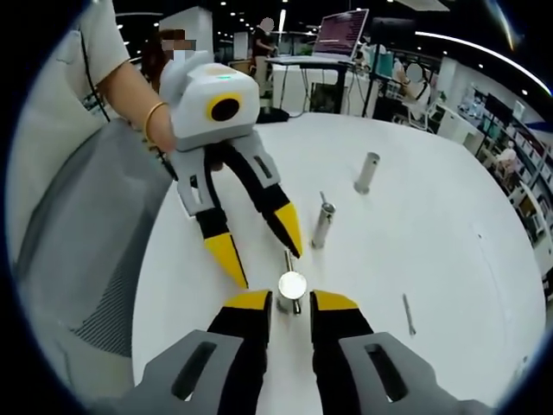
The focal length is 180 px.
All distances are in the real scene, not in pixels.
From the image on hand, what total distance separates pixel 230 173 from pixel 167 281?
0.197 metres

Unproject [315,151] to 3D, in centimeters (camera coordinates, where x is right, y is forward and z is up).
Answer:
(6.1, 34.7, 11.8)

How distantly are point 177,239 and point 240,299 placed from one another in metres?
0.162

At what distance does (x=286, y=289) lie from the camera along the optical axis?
4.43 inches

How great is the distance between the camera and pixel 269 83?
9.712 ft

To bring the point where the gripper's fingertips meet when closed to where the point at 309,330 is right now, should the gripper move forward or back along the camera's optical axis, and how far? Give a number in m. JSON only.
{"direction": "forward", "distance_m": 0.022}

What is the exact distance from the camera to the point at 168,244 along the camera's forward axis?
0.661 feet

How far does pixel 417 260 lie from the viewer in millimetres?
193

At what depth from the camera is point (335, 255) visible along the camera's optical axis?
202 millimetres

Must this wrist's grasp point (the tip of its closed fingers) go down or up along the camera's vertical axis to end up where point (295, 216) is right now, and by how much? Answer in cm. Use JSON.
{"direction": "up", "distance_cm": 5.7}

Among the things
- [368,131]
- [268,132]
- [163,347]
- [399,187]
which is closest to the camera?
[163,347]

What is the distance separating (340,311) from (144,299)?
21.1 cm

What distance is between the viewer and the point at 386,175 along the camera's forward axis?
308mm

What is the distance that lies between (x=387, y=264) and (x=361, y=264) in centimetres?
3.7

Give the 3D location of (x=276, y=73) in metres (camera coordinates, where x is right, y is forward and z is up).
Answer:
(-0.086, 1.575, 1.482)

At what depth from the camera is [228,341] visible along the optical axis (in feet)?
0.187

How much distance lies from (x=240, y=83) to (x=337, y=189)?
0.211 meters

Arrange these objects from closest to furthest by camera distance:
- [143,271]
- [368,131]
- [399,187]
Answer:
[143,271] → [399,187] → [368,131]

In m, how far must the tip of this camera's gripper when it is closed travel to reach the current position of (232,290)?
0.077

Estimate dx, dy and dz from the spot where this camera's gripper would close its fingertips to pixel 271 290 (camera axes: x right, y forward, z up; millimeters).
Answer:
(-17, 49, -18)

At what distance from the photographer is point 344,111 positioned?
177.6cm

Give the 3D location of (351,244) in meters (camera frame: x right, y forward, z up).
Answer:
(0.081, 0.212, -0.040)

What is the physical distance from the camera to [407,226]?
231mm

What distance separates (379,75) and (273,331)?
199.1 cm

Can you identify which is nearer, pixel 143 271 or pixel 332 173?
pixel 143 271

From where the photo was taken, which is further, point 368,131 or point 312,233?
point 368,131

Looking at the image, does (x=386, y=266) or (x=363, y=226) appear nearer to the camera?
(x=386, y=266)
